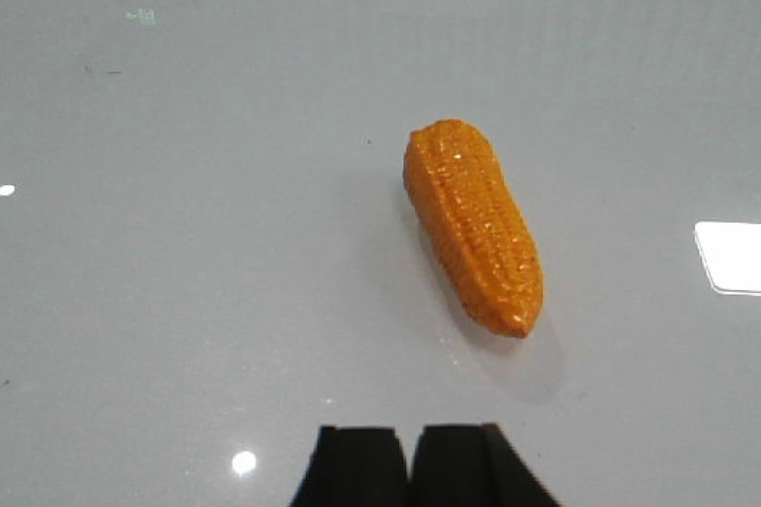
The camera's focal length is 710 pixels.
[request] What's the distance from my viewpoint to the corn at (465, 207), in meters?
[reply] It's about 0.311 m away.
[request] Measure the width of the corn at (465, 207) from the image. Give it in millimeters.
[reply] Just about 40 mm.
